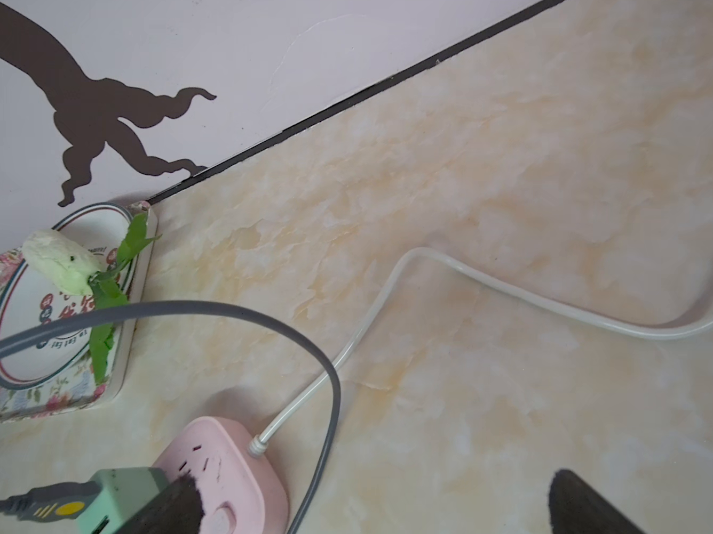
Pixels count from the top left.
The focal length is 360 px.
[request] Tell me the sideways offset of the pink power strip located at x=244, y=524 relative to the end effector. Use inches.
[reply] left by 3 in
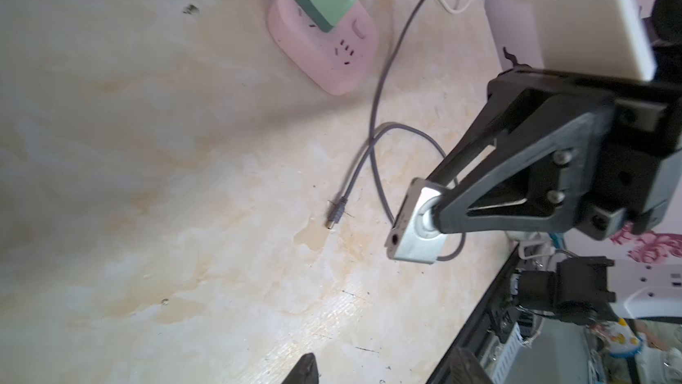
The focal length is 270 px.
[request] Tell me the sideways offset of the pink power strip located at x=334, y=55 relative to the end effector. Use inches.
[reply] left by 2 in
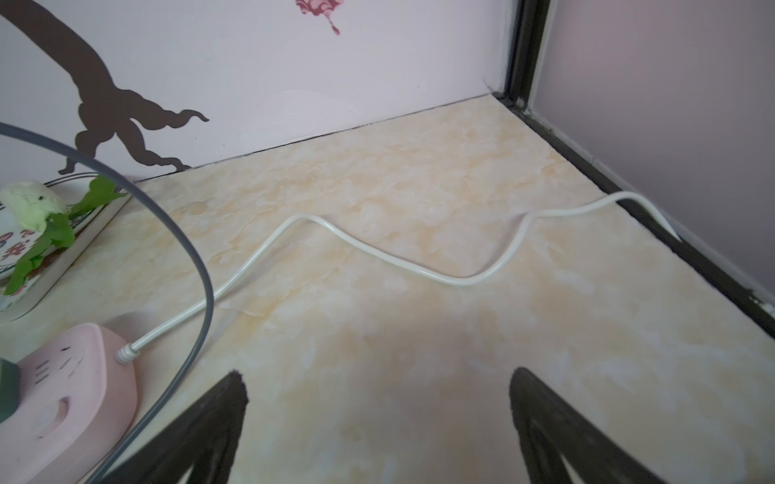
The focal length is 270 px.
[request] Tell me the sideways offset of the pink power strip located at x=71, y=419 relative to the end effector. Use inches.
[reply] left by 7 in
